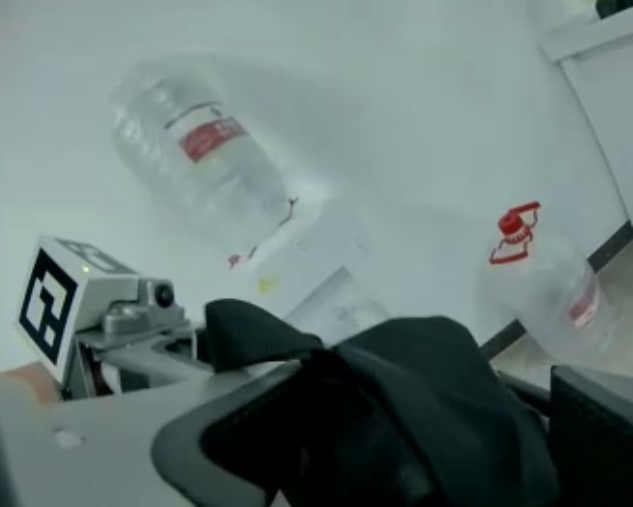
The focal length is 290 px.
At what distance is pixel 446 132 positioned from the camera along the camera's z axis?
0.677 m

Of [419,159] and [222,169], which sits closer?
[222,169]

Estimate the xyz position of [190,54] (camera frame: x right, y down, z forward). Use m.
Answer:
(-0.383, -0.519, 0.727)

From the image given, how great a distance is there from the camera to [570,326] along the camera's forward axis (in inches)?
22.29

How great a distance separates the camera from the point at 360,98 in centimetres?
69.1

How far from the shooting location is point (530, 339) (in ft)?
2.669

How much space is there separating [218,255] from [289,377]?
33.98 inches

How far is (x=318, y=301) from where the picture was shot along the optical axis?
1.938 feet

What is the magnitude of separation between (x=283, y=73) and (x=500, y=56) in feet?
1.925

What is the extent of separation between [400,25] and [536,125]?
1.569 ft

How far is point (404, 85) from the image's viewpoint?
0.657 metres

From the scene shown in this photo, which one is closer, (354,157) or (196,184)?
(196,184)

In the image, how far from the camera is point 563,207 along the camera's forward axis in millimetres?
673

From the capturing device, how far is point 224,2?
0.664 m

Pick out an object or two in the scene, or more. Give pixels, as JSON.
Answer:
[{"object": "bag", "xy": [414, 494]}]

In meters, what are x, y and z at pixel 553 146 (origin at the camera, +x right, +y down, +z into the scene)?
(0.672, -0.321, 0.618)

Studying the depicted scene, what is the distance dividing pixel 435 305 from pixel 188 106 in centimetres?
84.0

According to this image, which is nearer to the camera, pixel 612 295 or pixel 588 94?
pixel 588 94
